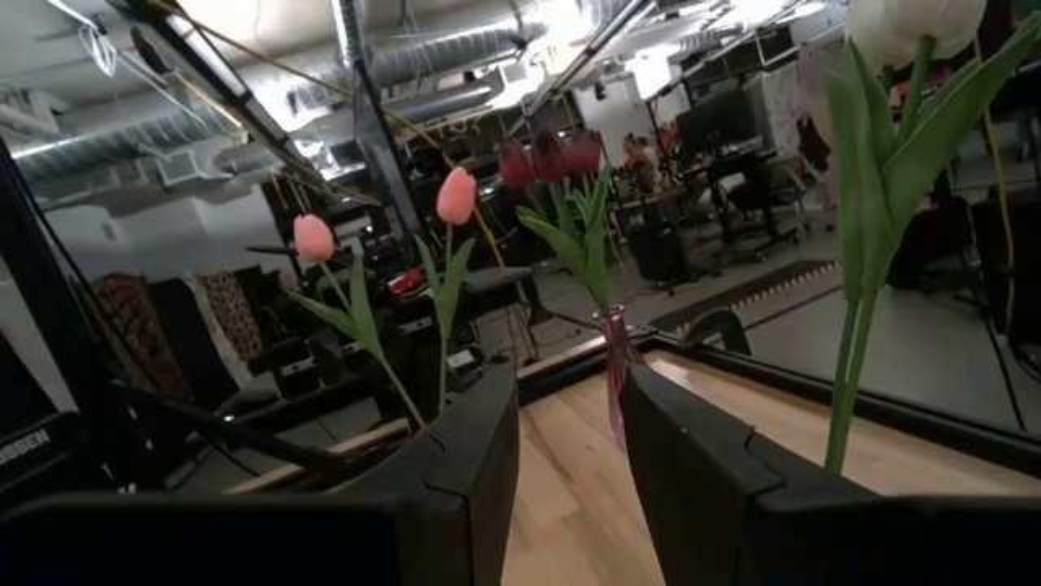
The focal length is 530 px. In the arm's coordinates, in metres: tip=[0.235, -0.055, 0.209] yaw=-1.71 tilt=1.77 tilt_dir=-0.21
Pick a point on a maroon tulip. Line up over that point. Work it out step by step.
Maroon tulip: pixel (514, 160)
Spot straight below the gripper: below the picture
Offset right in the picture ≈ 0.009 m
Offset up in the picture ≈ 0.398 m
Picture right, in the arm's axes = (cos(yaw), sin(yaw)) = (cos(-1.71), sin(-1.71)) = (-0.139, -0.990)
Picture up, in the arm's axes = (-sin(yaw), cos(yaw)) = (0.990, -0.139)
Move = offset right × picture right + offset up × picture up = 0.009 × (-0.139, -0.990) + 0.398 × (0.990, -0.139) = (0.393, -0.064) m
Target = tip + move = (0.235, -0.055) + (0.393, -0.064) = (0.628, -0.119) m
Distance to move = √(0.393² + (-0.064)²) = 0.398 m
Already lined up (within 0.02 m)? 0.398 ≥ 0.02, so no
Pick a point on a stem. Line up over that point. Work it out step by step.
Stem: pixel (927, 46)
Spot straight below the gripper: below the picture
Offset right in the picture ≈ 0.176 m
Offset up in the picture ≈ 0.115 m
Picture right, in the arm's axes = (cos(yaw), sin(yaw)) = (cos(-1.71), sin(-1.71)) = (-0.139, -0.990)
Picture up, in the arm's axes = (-sin(yaw), cos(yaw)) = (0.990, -0.139)
Move = offset right × picture right + offset up × picture up = 0.176 × (-0.139, -0.990) + 0.115 × (0.990, -0.139) = (0.089, -0.190) m
Target = tip + move = (0.235, -0.055) + (0.089, -0.190) = (0.324, -0.245) m
Distance to move = √(0.089² + (-0.190)²) = 0.210 m
Already lined up (within 0.02 m)? 0.210 ≥ 0.02, so no
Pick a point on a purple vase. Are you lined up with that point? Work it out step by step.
Purple vase: pixel (615, 336)
Spot straight below the gripper: below the picture
Offset right in the picture ≈ 0.047 m
Offset up in the picture ≈ 0.412 m
Picture right, in the arm's axes = (cos(yaw), sin(yaw)) = (cos(-1.71), sin(-1.71)) = (-0.139, -0.990)
Picture up, in the arm's axes = (-sin(yaw), cos(yaw)) = (0.990, -0.139)
Move = offset right × picture right + offset up × picture up = 0.047 × (-0.139, -0.990) + 0.412 × (0.990, -0.139) = (0.401, -0.104) m
Target = tip + move = (0.235, -0.055) + (0.401, -0.104) = (0.636, -0.159) m
Distance to move = √(0.401² + (-0.104)²) = 0.414 m
Lined up (within 0.02 m)? 0.414 ≥ 0.02, so no
